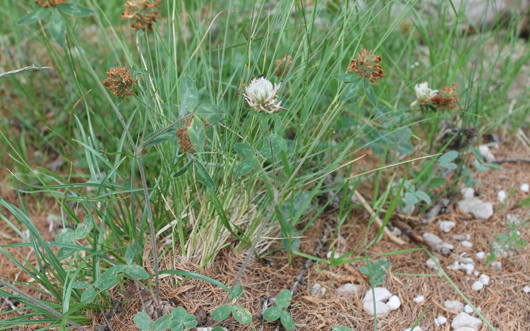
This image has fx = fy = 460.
Question: Width of the white clover flower head at pixel (x=263, y=95) greater than 11 millimeters? (Y/N)
Answer: Y

Question: Width of the leaf with pointed tip at pixel (x=187, y=96) greater than 29 millimeters? (Y/N)
Answer: N

Question: Estimate the camera's range to the small pebble at pixel (x=377, y=294). [mm] Roughly is fine. Reply in plain English.
Answer: Roughly 418 millimeters from the viewpoint.

Question: Need the leaf with pointed tip at pixel (x=187, y=96)'s length. [mm] Roughly is fine. Reply in plain English.
Answer: About 27 millimeters, I think.

Question: What's the range from the camera to the white clover flower head at pixel (x=263, y=95)? [mm] Roughly is fine. Reply in plain English.
Answer: Looks like 308 millimeters.

